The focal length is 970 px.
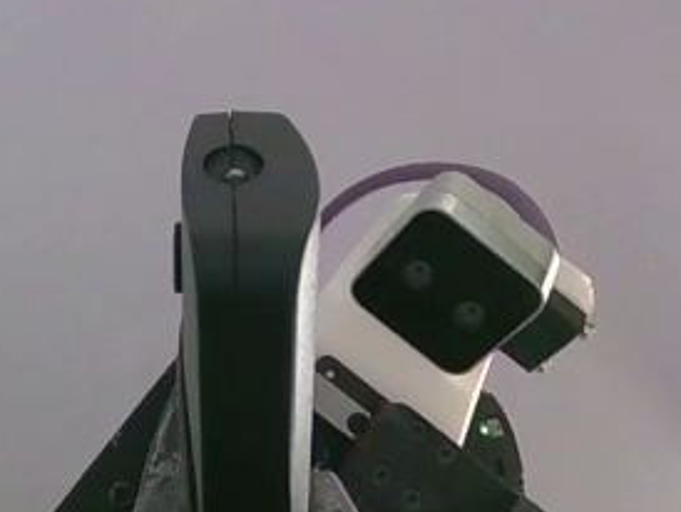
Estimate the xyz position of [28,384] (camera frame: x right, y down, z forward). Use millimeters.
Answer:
(-248, 101, 751)

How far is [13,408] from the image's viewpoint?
2.464 feet

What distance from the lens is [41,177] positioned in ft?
2.390

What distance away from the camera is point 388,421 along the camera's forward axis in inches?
10.18

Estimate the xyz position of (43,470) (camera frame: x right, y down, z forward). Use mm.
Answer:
(-242, 175, 766)

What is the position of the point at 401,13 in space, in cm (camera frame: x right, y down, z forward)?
(4.6, -18.8, 78.3)

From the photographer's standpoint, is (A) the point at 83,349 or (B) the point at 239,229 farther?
(A) the point at 83,349

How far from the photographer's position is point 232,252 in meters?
0.084

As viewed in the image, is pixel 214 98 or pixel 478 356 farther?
pixel 214 98

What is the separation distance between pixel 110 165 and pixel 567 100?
0.380m

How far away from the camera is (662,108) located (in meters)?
0.859

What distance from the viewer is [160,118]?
746mm

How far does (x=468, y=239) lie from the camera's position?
0.262 meters

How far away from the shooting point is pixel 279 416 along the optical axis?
0.088m

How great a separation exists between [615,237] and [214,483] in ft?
2.685

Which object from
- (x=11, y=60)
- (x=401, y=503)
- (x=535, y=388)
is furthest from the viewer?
(x=535, y=388)

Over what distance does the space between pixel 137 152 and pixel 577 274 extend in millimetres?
520

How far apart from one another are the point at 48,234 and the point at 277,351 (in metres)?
0.688

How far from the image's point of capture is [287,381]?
86mm

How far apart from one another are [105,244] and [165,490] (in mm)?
653

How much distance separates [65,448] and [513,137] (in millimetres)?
448

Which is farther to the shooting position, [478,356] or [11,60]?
[11,60]

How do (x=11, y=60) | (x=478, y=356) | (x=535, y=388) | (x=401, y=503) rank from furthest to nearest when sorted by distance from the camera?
(x=535, y=388) → (x=11, y=60) → (x=478, y=356) → (x=401, y=503)
